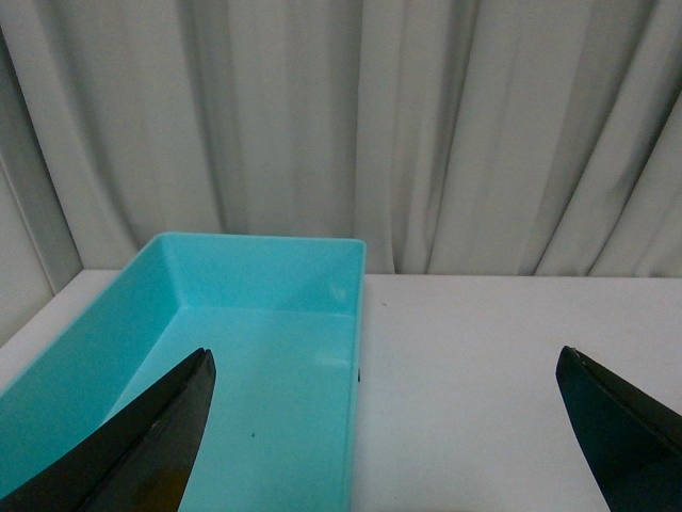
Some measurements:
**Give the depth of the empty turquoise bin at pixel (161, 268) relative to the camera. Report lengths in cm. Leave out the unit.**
49.3

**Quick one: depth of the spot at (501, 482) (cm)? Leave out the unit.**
34.8

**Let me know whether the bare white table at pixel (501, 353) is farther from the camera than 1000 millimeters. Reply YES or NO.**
NO

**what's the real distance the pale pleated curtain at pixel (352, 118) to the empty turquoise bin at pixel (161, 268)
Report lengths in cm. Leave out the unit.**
28.0

